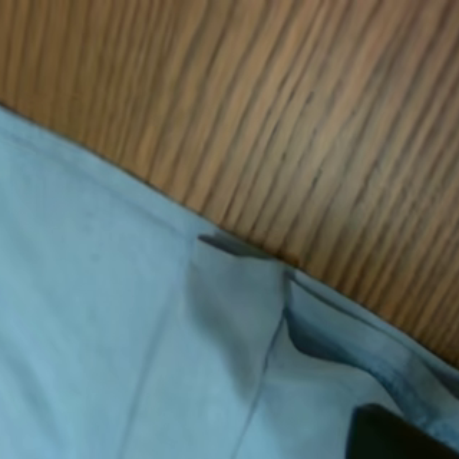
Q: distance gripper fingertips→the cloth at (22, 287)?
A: 15 cm
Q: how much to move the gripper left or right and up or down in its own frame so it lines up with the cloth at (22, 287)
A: left by 7 cm, down by 3 cm
